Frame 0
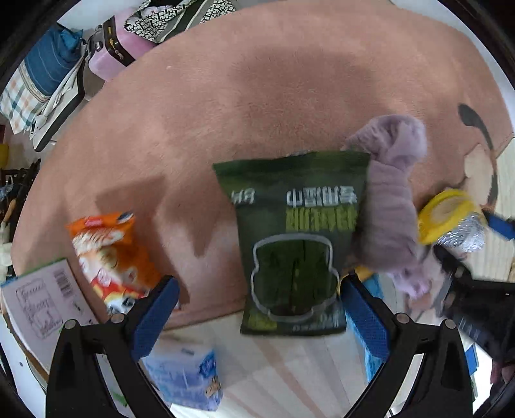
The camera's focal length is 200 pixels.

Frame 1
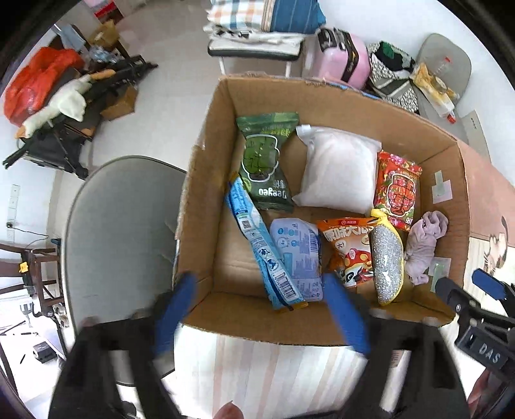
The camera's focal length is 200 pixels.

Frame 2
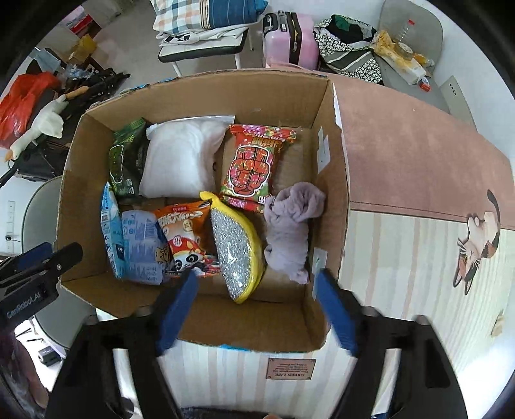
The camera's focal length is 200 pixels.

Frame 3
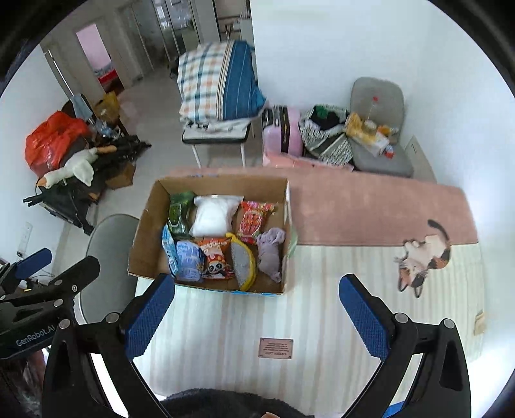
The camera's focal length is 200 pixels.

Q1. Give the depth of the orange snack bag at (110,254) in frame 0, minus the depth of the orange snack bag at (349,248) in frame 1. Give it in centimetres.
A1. -11.8 cm

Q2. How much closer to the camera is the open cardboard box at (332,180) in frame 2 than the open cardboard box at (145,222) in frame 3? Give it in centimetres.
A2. 25.9 cm

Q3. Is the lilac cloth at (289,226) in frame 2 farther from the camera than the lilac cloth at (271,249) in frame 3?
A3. no

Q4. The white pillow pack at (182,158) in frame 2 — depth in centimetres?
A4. 20.9 cm

